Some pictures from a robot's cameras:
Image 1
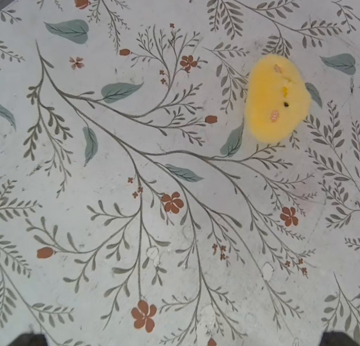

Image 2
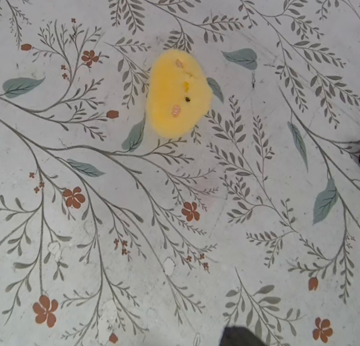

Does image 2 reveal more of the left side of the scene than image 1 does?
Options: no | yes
no
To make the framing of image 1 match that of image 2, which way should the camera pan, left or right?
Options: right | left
right
